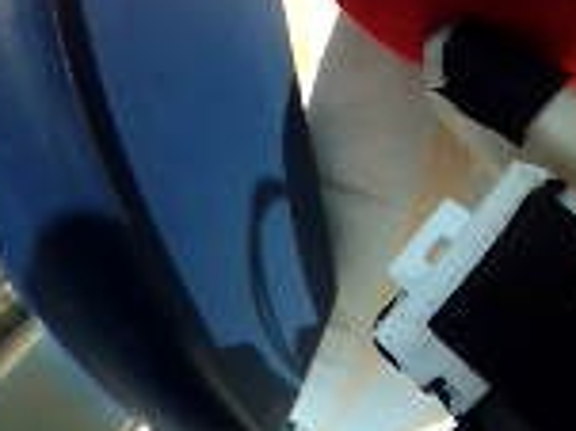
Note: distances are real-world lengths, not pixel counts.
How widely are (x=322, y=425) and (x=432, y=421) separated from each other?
137 millimetres

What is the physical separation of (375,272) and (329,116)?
7.2cm

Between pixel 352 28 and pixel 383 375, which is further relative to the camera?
pixel 383 375

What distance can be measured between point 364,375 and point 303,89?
179 millimetres

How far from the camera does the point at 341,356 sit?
0.176 meters

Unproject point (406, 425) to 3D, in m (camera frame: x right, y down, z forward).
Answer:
(0.095, 0.176, 0.195)

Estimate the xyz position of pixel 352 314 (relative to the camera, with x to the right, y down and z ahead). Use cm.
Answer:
(3.4, 5.4, 14.9)

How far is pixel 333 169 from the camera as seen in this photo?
110mm

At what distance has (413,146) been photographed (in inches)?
3.58

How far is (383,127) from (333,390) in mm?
207

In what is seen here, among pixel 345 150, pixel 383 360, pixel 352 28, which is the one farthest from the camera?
pixel 383 360

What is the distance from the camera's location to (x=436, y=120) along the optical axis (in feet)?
0.272

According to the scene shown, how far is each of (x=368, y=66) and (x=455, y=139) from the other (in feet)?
0.121

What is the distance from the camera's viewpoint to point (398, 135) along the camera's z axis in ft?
0.300

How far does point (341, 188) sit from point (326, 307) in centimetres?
5.1

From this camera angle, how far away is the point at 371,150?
0.099 meters

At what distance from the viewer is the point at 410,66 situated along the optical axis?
78mm

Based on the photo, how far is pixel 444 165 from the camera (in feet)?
0.292

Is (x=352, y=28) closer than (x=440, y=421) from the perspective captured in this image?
Yes

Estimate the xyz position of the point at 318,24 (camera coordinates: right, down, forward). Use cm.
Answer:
(0.9, -6.3, 8.4)

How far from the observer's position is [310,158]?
0.341ft

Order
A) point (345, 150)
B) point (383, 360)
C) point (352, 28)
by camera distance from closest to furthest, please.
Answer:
1. point (352, 28)
2. point (345, 150)
3. point (383, 360)
